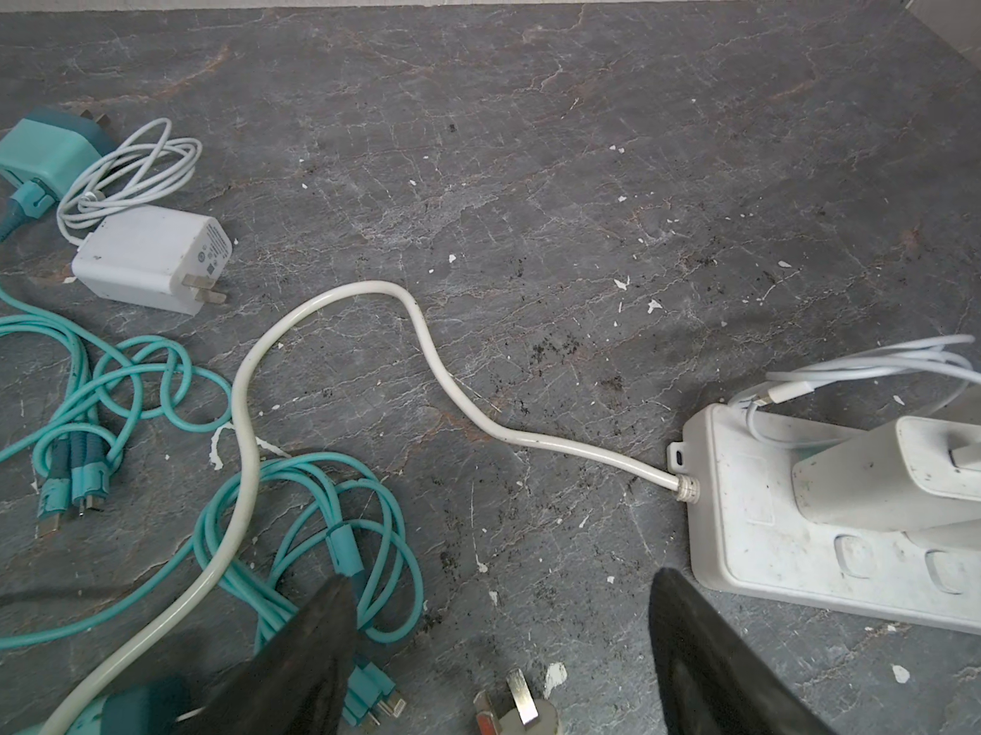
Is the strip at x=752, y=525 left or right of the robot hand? The answer is right.
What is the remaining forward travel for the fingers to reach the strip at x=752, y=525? About 7.6 cm along the axis.
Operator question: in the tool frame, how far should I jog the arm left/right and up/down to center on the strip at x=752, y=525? The gripper should go 11.1 cm right and 5.9 cm down.
